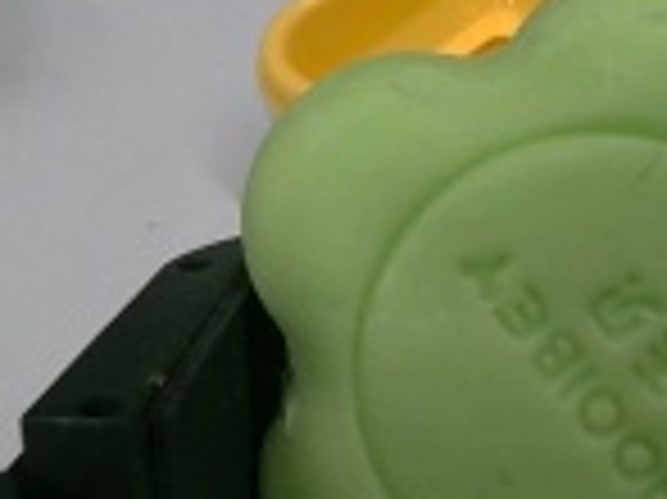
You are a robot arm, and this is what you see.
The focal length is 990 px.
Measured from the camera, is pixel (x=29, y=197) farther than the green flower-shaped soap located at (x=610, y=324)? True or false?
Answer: True
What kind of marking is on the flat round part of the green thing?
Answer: Raised or pressed lettering
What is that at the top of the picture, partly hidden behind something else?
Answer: A yellow-orange object with a rounded rim
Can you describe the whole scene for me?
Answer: A green object with a wavy, scalloped edge fills much of the right side, seen close up. A dark angular part with small holes sits at the lower left, and a yellow-orange rounded rim shows behind at the top. The background is a plain grey surface, and the picture is a bit blurry.
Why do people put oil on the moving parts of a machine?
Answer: Oil reduces friction, so the parts move smoothly and wear out more slowly.
